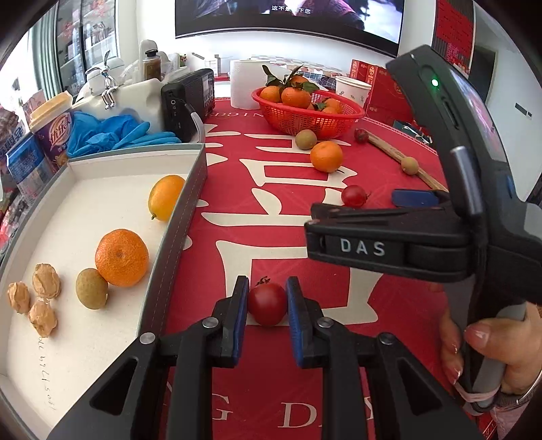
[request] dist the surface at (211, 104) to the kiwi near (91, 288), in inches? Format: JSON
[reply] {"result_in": 14}
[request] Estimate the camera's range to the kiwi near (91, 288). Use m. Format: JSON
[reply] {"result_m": 0.09}
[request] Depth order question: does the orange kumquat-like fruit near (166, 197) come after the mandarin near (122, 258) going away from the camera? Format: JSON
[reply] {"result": true}
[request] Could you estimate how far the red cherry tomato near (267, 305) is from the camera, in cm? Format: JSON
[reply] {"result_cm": 10}
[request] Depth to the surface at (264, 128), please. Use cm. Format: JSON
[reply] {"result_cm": 28}
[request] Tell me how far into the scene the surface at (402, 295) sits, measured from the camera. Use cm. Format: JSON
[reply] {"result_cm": 13}
